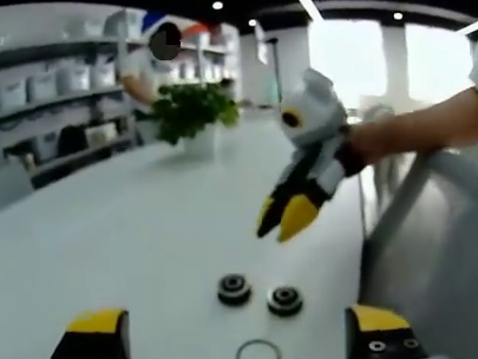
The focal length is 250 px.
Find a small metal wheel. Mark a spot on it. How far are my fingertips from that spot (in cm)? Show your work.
Where the fingertips would meet: at (239, 313), depth ~ 11.6 cm
Small metal wheel: at (233, 293), depth ~ 28.7 cm
Forward = object depth - fingertip depth = 28.7 - 11.6 = 17.1 cm
Right of the fingertips ~ -0.3 cm
Down from the fingertips ~ 5.9 cm
Distance = sqrt(forward**2 + right**2 + down**2) = sqrt(17.1**2 + (-0.3)**2 + 5.9**2) = 18.1 cm
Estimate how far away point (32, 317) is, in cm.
25.8
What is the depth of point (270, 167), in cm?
78.3
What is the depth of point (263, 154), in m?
0.935
